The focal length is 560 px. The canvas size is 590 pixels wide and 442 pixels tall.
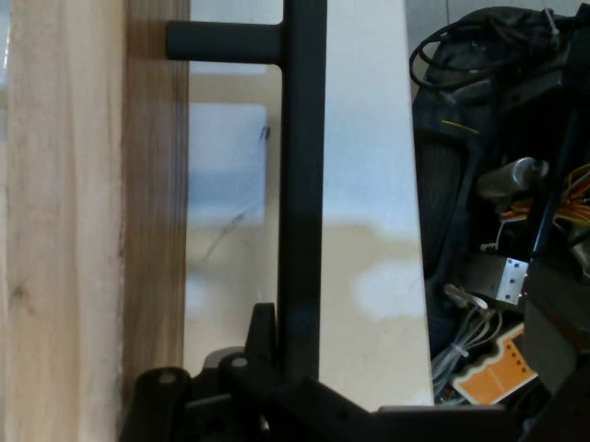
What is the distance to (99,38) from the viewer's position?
11.1 centimetres

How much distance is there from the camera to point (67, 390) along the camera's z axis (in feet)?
0.38

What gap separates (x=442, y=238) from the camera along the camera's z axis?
0.62m

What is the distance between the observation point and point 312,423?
0.326 feet

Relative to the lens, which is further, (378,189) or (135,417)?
(378,189)

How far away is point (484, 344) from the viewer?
23.70 inches

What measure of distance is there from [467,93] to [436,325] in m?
0.27

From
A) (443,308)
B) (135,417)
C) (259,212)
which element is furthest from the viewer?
(443,308)

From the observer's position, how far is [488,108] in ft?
2.13

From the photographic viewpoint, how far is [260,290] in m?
0.26

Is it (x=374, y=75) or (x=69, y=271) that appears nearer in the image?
(x=69, y=271)

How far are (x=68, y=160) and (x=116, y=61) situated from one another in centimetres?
2.2

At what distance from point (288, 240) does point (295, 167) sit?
0.02 meters

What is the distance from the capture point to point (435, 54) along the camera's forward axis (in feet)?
2.20

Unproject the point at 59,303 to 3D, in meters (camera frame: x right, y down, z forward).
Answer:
(-0.048, 0.017, 0.113)

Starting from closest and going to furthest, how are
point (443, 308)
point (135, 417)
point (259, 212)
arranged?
point (135, 417) → point (259, 212) → point (443, 308)

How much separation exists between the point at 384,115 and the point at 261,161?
0.06m

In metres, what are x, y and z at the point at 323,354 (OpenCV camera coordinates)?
(0.013, 0.064, 0.263)

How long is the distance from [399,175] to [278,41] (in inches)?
4.71

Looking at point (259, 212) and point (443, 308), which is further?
point (443, 308)

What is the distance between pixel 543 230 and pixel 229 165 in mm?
391

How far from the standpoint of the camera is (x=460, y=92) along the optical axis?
2.157 ft

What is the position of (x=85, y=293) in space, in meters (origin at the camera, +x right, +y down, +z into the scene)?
(-0.043, 0.015, 0.114)
